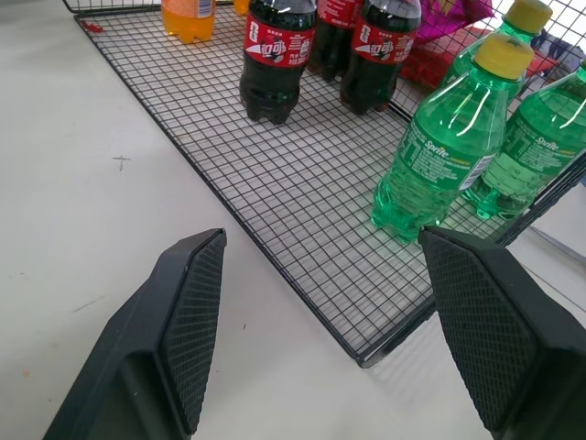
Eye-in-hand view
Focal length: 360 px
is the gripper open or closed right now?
the gripper is open, with a wide gap between its fingers.
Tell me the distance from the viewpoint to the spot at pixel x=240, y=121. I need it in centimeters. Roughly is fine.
38 cm
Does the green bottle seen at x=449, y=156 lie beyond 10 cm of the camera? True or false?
true
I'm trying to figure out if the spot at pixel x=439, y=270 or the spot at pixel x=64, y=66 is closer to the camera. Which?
the spot at pixel x=439, y=270
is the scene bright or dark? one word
bright
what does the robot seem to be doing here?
it looks like it's picking or arranging drinks on a wire mesh rack.
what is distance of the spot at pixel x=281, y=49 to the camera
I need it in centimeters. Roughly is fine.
31 cm
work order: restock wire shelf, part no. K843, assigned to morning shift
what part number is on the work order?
part no. K843
